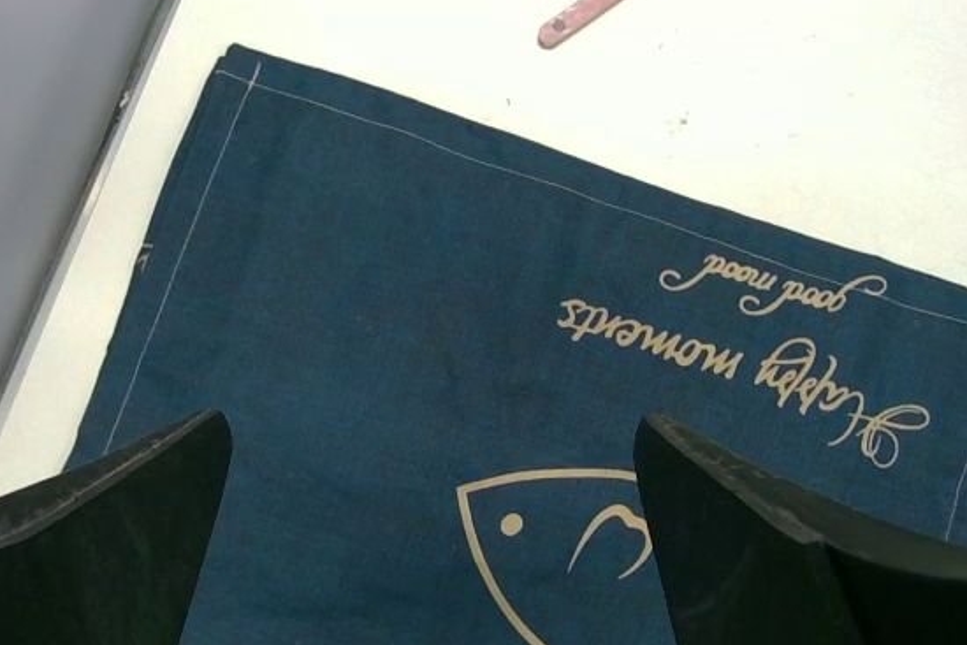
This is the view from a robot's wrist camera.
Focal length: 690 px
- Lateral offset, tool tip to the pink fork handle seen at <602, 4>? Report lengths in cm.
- 8.3 cm right
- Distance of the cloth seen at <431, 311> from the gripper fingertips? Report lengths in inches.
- 8.3 in
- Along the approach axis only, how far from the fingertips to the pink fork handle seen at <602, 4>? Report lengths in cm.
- 30.2 cm
